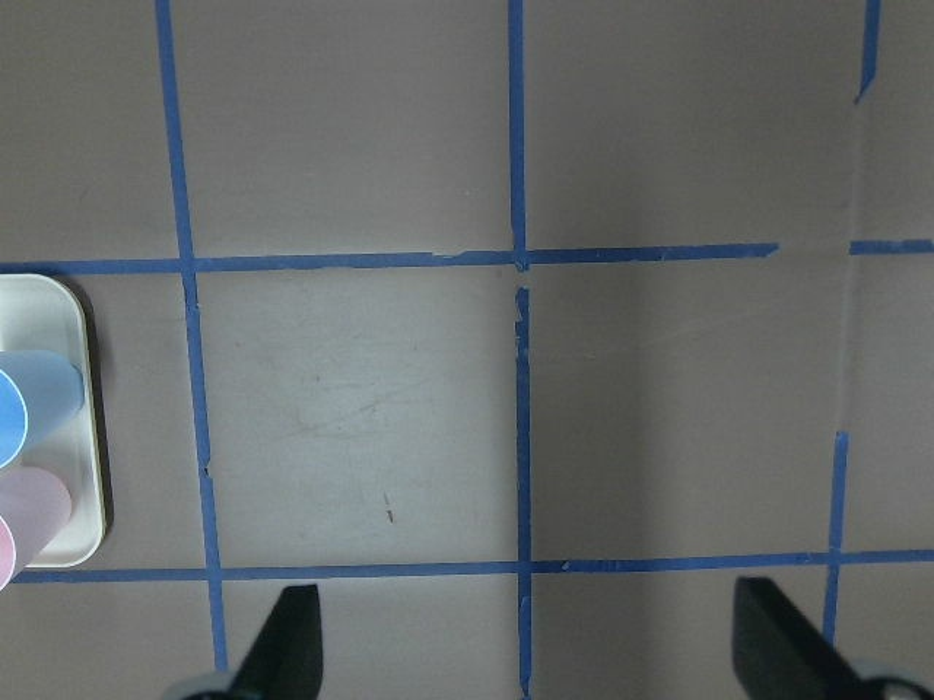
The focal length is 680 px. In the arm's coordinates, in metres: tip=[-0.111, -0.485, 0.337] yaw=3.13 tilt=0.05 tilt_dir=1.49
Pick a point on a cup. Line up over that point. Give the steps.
Cup: at (40, 385)
Going straight down, the gripper lands at: (489, 356)
Error right in the image ≈ -0.307 m
Error up in the image ≈ -0.011 m
Image right, in the arm's axes = (cos(yaw), sin(yaw)) = (cos(3.13), sin(3.13)) = (-1.000, 0.012)
Image up, in the arm's axes = (-sin(yaw), cos(yaw)) = (-0.012, -1.000)
Move = error right * image right + error up * image up = -0.307 * (-1.000, 0.012) + (-0.011) * (-0.012, -1.000) = (0.307, 0.007) m
New position = tip + move = (-0.111, -0.485) + (0.307, 0.007) = (0.196, -0.478) m
Distance to move = sqrt(0.307^2 + 0.007^2) = 0.307 m
Already lined up (within 0.02 m)? 0.307 >= 0.02, so no
